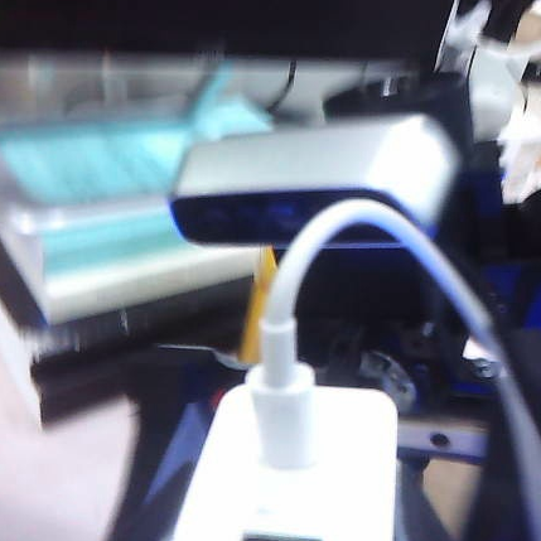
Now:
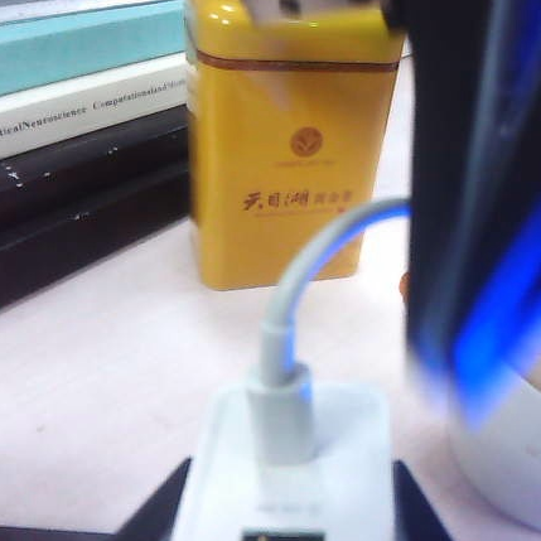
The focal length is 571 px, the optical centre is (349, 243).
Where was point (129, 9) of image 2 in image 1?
hidden
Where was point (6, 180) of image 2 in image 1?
[120, 326]
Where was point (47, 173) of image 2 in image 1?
[148, 324]
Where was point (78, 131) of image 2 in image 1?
[176, 292]
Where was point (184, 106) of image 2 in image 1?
[255, 278]
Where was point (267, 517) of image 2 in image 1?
moved
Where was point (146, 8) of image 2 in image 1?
hidden
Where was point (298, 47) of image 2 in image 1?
hidden
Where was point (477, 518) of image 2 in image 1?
out of view
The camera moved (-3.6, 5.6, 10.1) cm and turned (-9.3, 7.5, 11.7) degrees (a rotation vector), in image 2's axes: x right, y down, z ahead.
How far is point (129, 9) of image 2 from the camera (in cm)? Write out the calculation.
Same point in image 1: hidden, so can't triangulate
Depth ≈ 29.8 cm
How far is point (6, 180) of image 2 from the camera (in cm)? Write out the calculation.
Same point in image 1: (120, 326)
Lens distortion: small
Without the rotation = (120, 326) rotated by (9.3, -7.5, -11.7) degrees = (47, 290)
Disparity in y = 290 - 180 = 110 px
Pixels from centre = 290 - 243 = 47 px
Depth = (focal length * move down - pixels from centre * move ahead) / disparity = (571 * 5.6 - 47 * 10.1) / 110 = (3197.6 - 474.7) / 110 = 2722.9 / 110 = 24.8 cm
